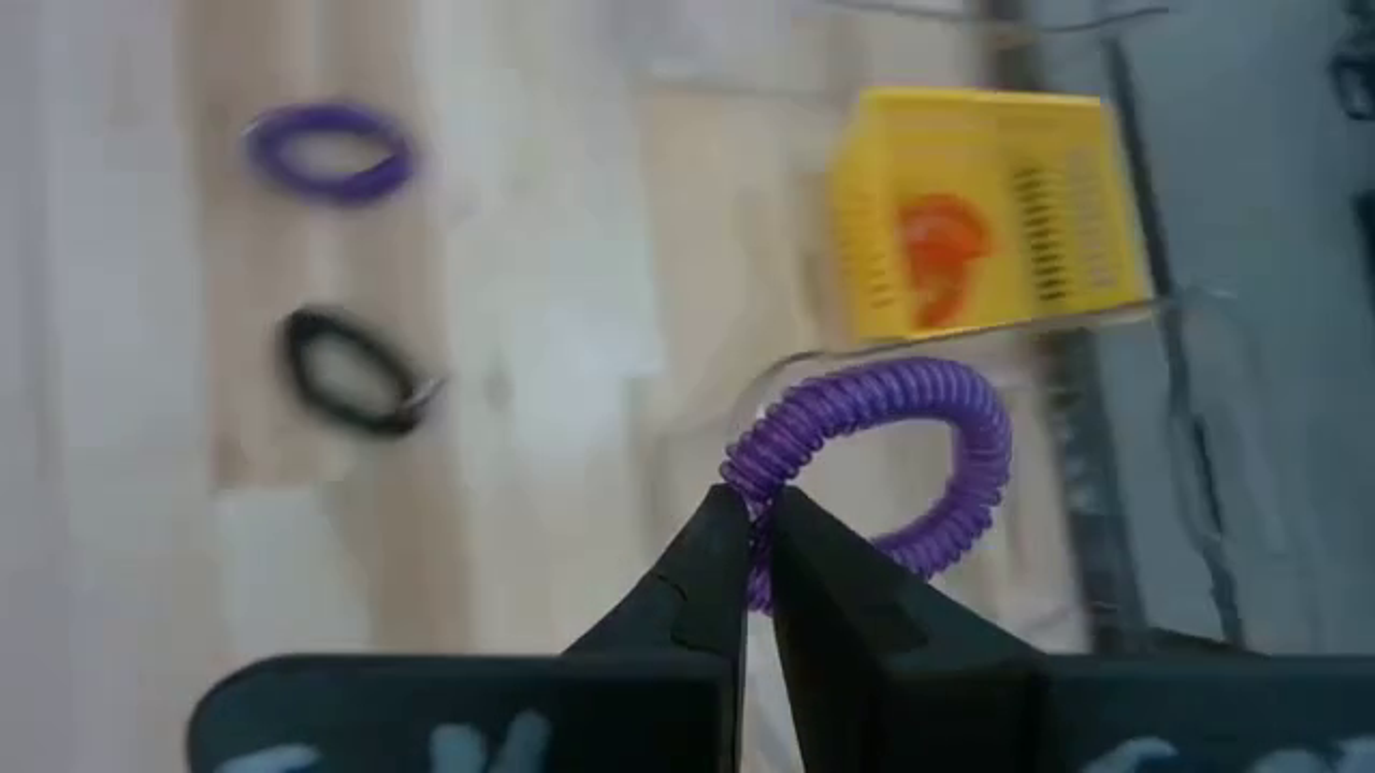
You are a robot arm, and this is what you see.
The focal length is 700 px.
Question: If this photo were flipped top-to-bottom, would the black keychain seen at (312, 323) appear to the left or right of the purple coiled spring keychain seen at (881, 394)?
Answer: left

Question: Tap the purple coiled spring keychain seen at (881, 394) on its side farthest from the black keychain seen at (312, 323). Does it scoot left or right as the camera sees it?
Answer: left

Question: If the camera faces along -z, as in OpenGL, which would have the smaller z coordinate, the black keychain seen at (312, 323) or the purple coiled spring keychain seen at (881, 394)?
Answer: the black keychain

